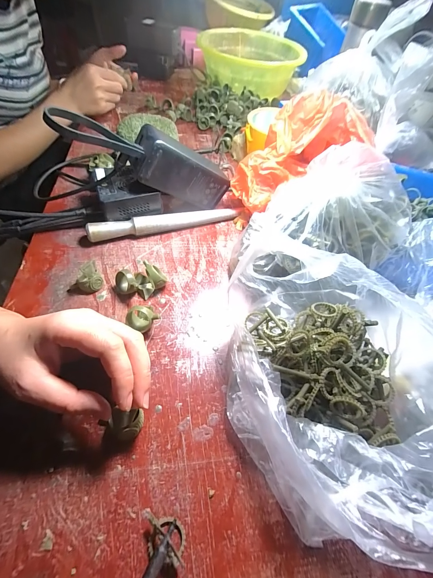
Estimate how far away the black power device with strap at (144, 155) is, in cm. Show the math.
Edges: (50, 107), (216, 206)
Real size ≈ 23.4 cm
Apparent size = √((216 − 50)² + (206 − 107)²) = 193 px
Focal length ≈ 260 px
Depth = focal length × real size ÷ apparent size = 260 × 23.4 ÷ 193 = 31.5 cm
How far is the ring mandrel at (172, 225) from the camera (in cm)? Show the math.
Edges: (86, 234), (239, 213)
Real size ≈ 21.3 cm
Apparent size = √((239 − 86)² + (234 − 213)²) = 154 px
Depth = focal length × real size ÷ apparent size = 260 × 21.3 ÷ 154 = 36.0 cm
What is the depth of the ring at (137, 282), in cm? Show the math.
Edges: (115, 281), (154, 288)
Real size ≈ 4.6 cm
Apparent size = √((154 − 115)² + (288 − 281)²) = 40 px
Depth = focal length × real size ÷ apparent size = 260 × 4.6 ÷ 40 = 29.9 cm
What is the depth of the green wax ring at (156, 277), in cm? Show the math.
Edges: (144, 260), (162, 288)
Real size ≈ 3.8 cm
Apparent size = √((162 − 144)² + (288 − 260)²) = 33 px
Depth = focal length × real size ÷ apparent size = 260 × 3.8 ÷ 33 = 29.9 cm
